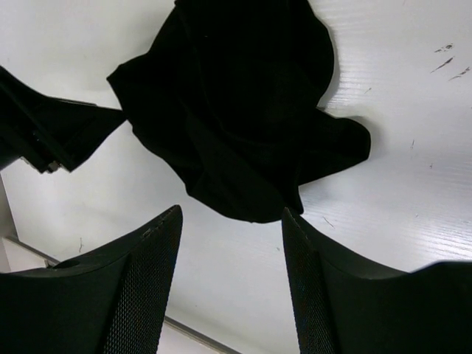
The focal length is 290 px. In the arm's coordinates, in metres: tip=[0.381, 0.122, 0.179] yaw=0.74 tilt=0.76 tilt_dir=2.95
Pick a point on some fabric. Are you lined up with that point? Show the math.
Fabric: pixel (220, 99)
Where the gripper would land if lowered straight down: (312, 158)
Error right in the image ≈ -0.087 m
Error up in the image ≈ 0.051 m
Image right, in the arm's axes = (cos(yaw), sin(yaw)) = (cos(0.74), sin(0.74)) = (0.738, 0.674)
Image up, in the arm's axes = (-sin(yaw), cos(yaw)) = (-0.674, 0.738)
Move = error right × image right + error up × image up = -0.087 × (0.738, 0.674) + 0.051 × (-0.674, 0.738) = (-0.099, -0.021) m
Goal = tip + move = (0.381, 0.122) + (-0.099, -0.021) = (0.282, 0.101) m
Distance to move = √((-0.099)² + (-0.021)²) = 0.101 m
Lined up (within 0.02 m)? 0.101 ≥ 0.02, so no
